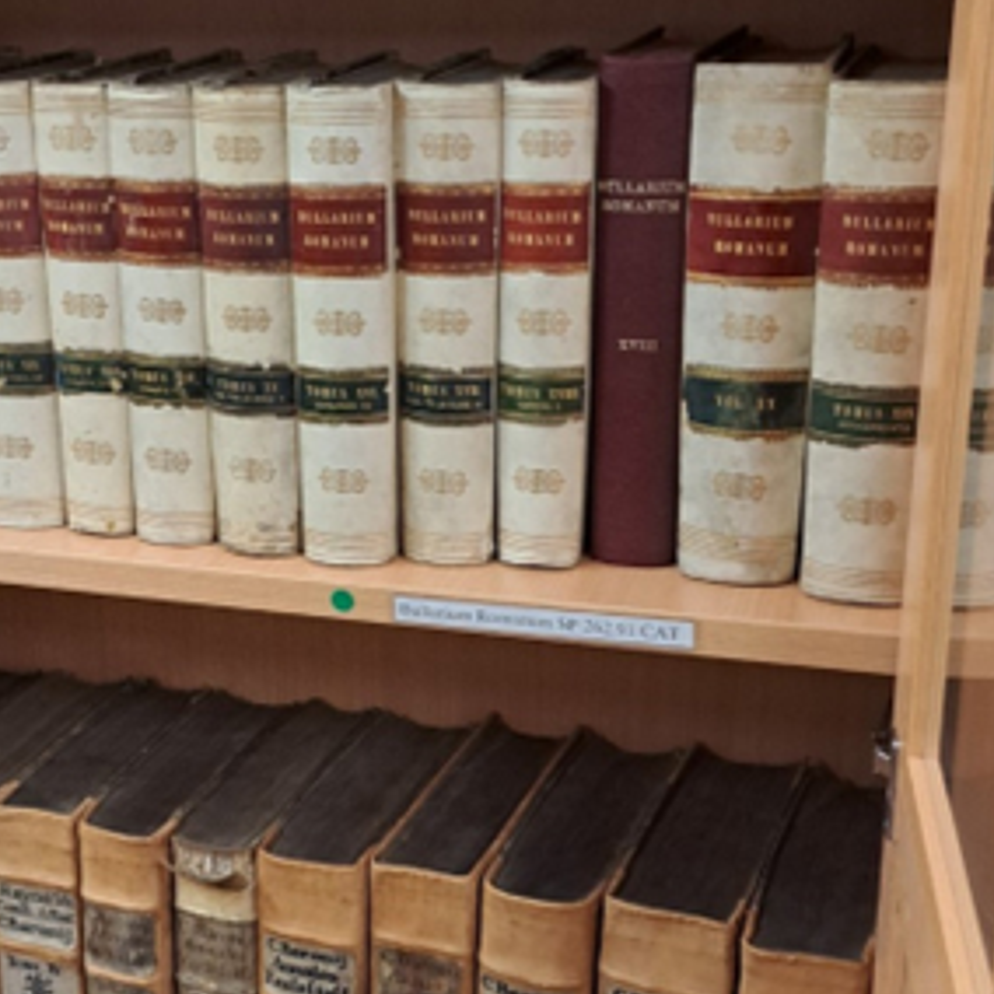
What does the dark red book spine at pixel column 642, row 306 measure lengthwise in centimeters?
~31 centimeters.
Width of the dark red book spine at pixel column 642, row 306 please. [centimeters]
~5 centimeters.
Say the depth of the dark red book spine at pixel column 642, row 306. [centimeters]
~149 centimeters.
